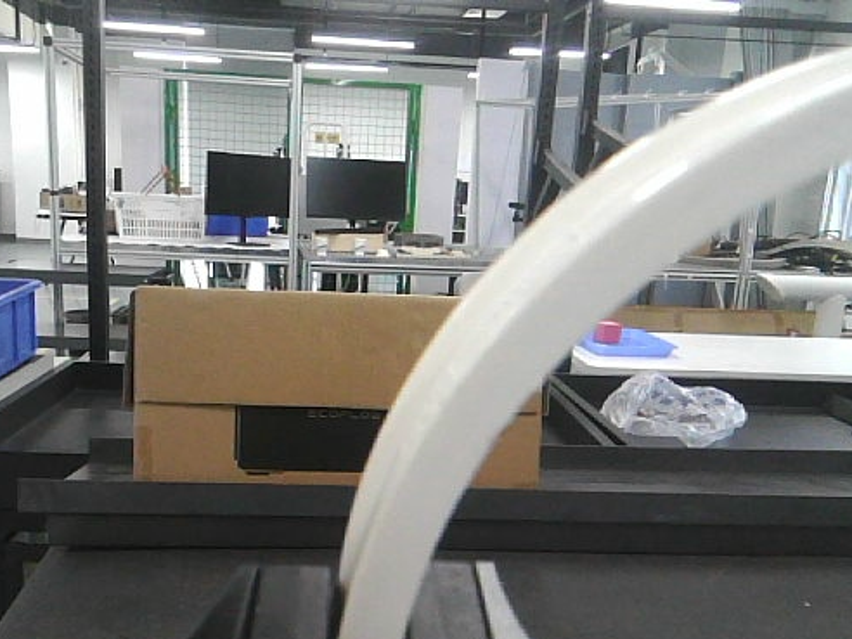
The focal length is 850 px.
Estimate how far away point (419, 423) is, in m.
0.080
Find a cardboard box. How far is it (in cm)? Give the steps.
Location: (258, 385)
Opposite edges: (290, 481), (294, 292)
Apparent span = sqrt((294 - 290)**2 + (481 - 292)**2) = 189 px
Real span ~ 20.9 cm
Depth = focal length * real span / apparent span = 850 * 20.9 / 189 = 94.0 cm
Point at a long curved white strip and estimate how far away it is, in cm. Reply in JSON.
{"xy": [813, 113], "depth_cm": 7.3}
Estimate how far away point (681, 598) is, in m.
0.885
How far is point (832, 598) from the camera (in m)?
0.902
